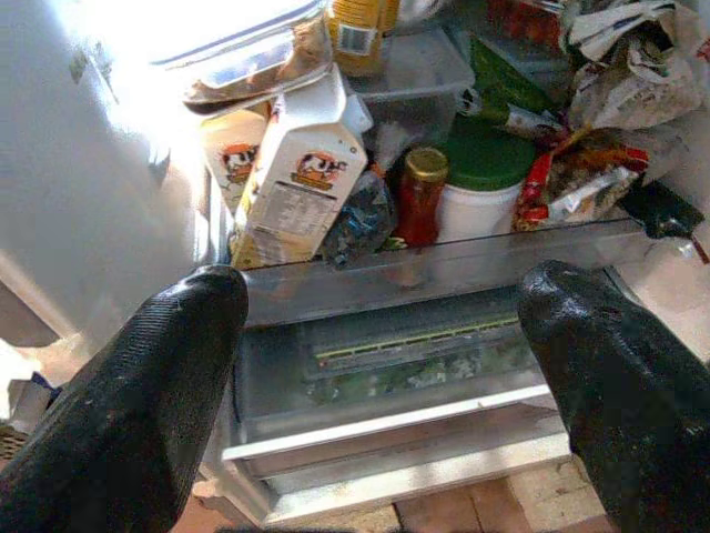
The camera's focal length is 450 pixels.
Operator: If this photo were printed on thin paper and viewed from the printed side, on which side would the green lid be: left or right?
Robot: right
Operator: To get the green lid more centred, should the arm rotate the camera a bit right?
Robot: yes
